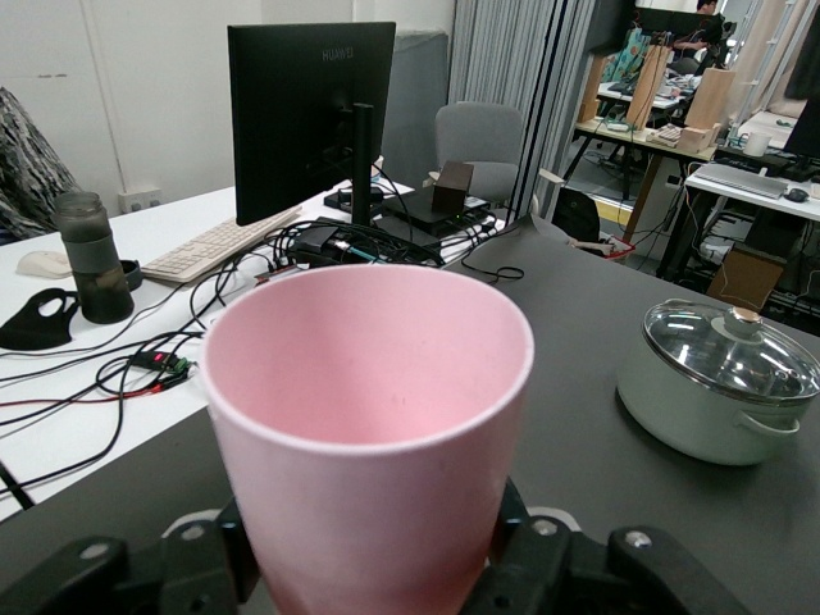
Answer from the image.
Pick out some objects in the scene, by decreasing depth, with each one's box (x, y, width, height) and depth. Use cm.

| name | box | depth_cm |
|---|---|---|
| brown box | [707, 243, 78, 70] | 260.1 |
| white keyboard | [647, 124, 35, 23] | 241.5 |
| brown box | [676, 127, 38, 25] | 230.4 |
| gray office chair | [436, 102, 87, 100] | 223.1 |
| silver laptop | [696, 164, 91, 36] | 198.9 |
| brown box | [432, 161, 41, 53] | 124.2 |
| white keyboard | [142, 205, 159, 78] | 101.2 |
| white computer mouse | [17, 251, 55, 27] | 95.3 |
| black computer monitor | [228, 23, 168, 203] | 90.8 |
| black face mask | [0, 288, 79, 63] | 80.8 |
| dark water bottle | [54, 192, 81, 132] | 76.2 |
| green pot with lid | [618, 300, 202, 165] | 63.6 |

